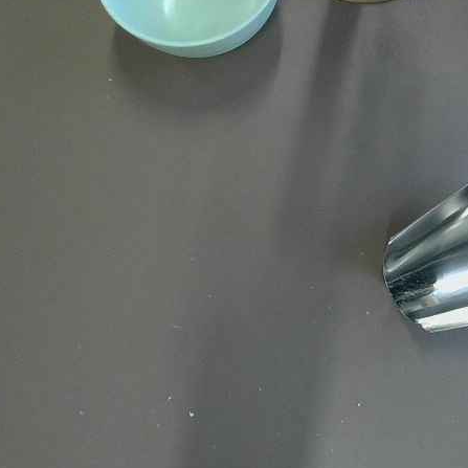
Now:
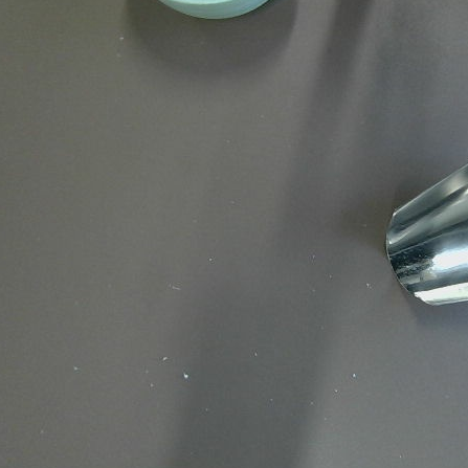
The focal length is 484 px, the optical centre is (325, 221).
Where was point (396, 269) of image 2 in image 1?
[395, 296]
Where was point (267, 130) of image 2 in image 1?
[259, 163]
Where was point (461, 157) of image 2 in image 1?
[454, 181]
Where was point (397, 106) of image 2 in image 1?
[387, 133]
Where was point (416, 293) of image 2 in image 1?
[416, 320]
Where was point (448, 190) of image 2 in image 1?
[443, 214]
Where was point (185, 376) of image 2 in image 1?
[191, 414]
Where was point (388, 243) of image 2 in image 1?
[386, 271]
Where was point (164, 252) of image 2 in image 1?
[164, 291]
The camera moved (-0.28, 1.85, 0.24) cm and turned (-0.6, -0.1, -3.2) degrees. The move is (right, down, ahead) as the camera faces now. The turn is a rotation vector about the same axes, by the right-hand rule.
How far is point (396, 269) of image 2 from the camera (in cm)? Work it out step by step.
In image 1: (395, 296)
Lens distortion: small
With the camera's turn undone = (395, 296) rotated by (0.6, 0.1, 3.2) degrees = (392, 295)
Parallax in y = 295 - 269 = 26 px
Pixels from centre = 295 - 221 = 74 px
Depth = (focal length * move down - pixels from centre * move ahead) / parallax = (484 * 1.85 - 74 * 0.24) / 26 = (895.4 - 17.76) / 26 = 877.64 / 26 = 33.8 cm
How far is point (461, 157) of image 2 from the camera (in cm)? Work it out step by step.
In image 1: (454, 181)
Lens distortion: small
With the camera's turn undone = (454, 181) rotated by (0.6, 0.1, 3.2) degrees = (457, 183)
Parallax in y = 183 - 157 = 26 px
Pixels from centre = 183 - 221 = -38 px
Depth = (focal length * move down - pixels from centre * move ahead) / parallax = (484 * 1.85 - (-38) * 0.24) / 26 = (895.4 - (-9.12)) / 26 = 904.52 / 26 = 34.8 cm
